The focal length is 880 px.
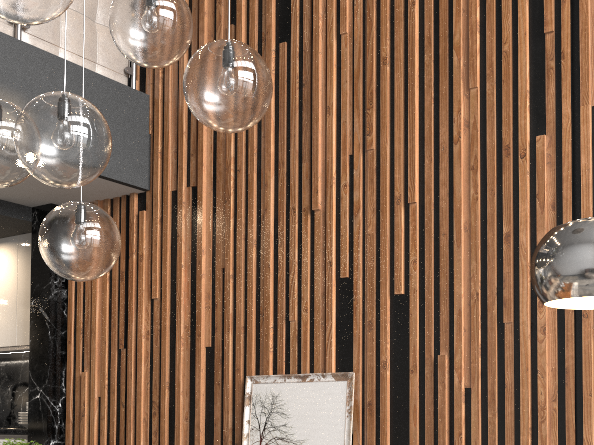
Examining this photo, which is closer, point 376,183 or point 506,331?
point 506,331

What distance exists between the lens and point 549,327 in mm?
3928

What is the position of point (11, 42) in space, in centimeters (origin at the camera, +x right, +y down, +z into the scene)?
(-151, -93, 503)

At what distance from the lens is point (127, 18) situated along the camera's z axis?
2592 millimetres

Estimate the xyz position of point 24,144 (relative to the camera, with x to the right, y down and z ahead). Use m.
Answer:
(-0.66, -0.18, 2.26)

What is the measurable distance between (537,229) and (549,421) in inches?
34.9

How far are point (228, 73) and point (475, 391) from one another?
2310mm

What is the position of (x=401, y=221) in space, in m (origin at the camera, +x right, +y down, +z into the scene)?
(0.53, 0.00, 4.50)

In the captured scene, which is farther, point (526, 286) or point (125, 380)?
point (125, 380)

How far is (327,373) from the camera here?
15.0 ft

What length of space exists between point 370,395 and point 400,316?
1.43 ft

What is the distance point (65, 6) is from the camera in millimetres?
2003

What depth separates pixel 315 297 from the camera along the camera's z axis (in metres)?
4.74

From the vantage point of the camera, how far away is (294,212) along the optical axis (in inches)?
195

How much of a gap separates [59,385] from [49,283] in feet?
2.22

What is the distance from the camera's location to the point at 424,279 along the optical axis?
173 inches

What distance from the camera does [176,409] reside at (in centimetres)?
519

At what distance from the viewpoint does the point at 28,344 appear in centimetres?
628

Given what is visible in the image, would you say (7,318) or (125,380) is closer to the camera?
(125,380)

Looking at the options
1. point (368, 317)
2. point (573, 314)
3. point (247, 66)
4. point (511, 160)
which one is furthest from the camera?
point (368, 317)

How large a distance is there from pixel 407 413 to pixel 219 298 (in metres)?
1.43

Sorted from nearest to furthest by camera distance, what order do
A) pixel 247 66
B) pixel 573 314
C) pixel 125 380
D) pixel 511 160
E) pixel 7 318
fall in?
pixel 247 66, pixel 573 314, pixel 511 160, pixel 125 380, pixel 7 318

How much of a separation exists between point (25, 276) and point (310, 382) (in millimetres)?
2724
